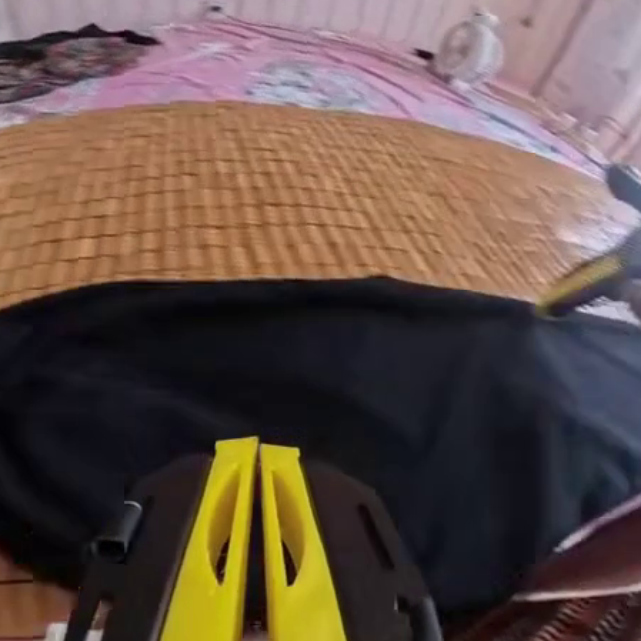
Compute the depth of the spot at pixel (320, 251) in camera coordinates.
About 535 millimeters.

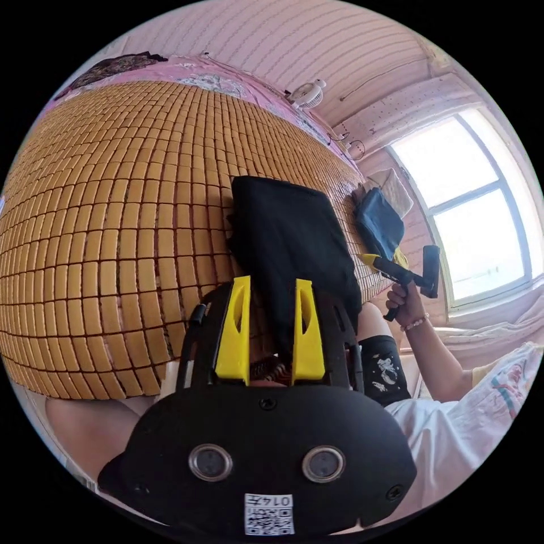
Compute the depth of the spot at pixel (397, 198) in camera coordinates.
About 596 millimeters.

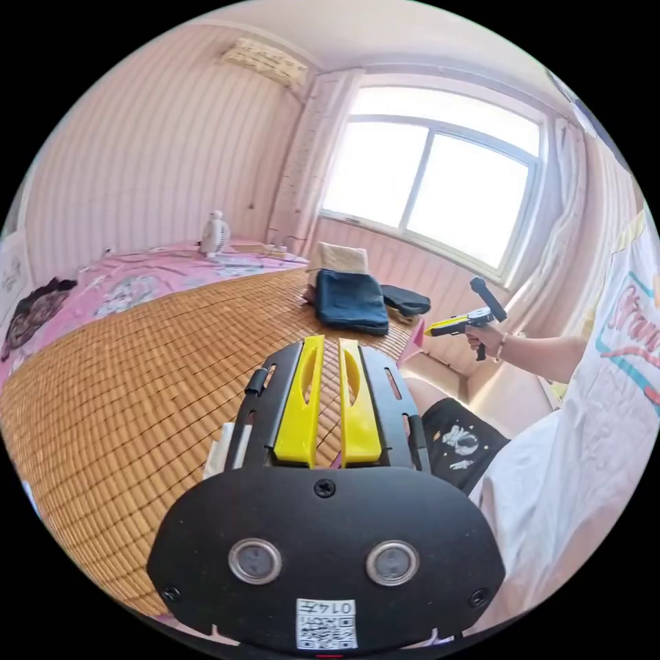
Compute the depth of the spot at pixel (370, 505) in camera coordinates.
About 41 millimeters.

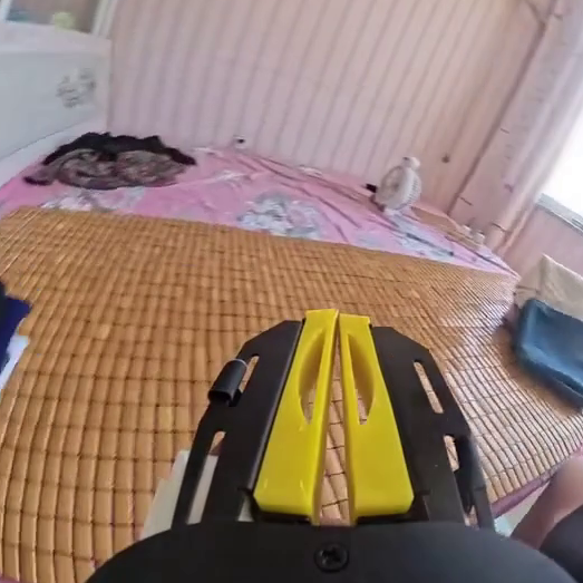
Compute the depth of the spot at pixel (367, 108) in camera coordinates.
About 1868 millimeters.

